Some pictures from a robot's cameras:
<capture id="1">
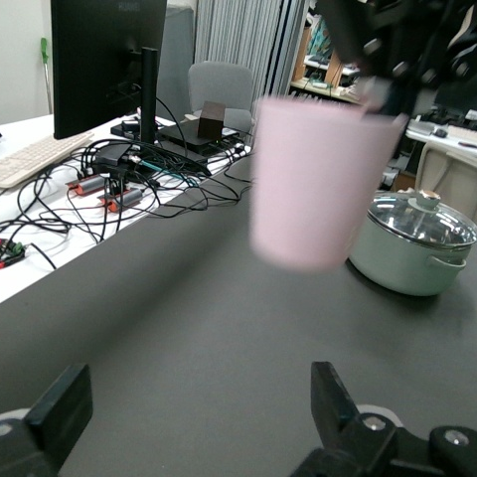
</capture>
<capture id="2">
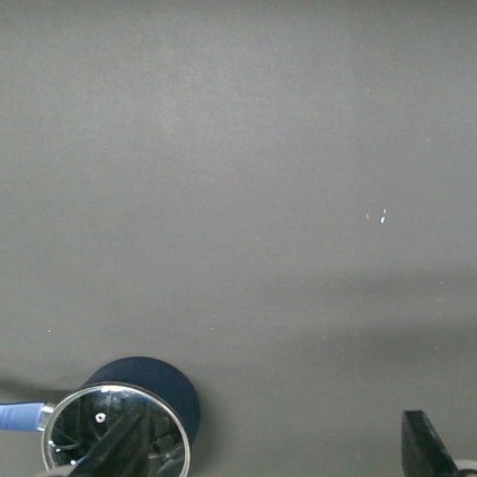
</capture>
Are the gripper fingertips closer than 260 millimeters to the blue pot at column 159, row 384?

no

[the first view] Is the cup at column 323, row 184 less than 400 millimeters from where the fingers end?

yes

